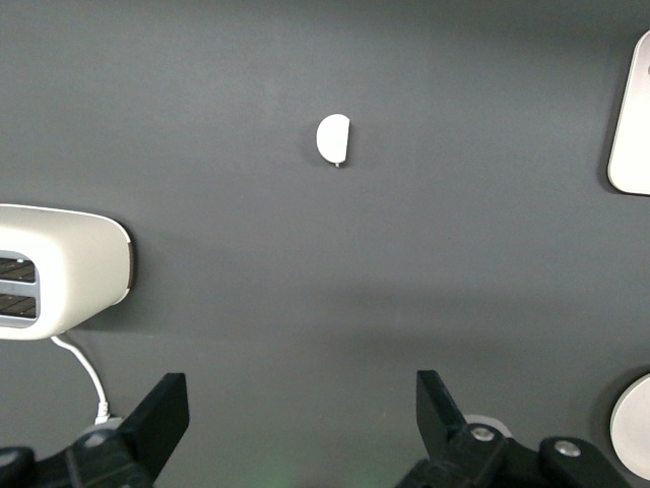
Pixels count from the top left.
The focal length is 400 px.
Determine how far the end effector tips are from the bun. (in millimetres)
419 millimetres
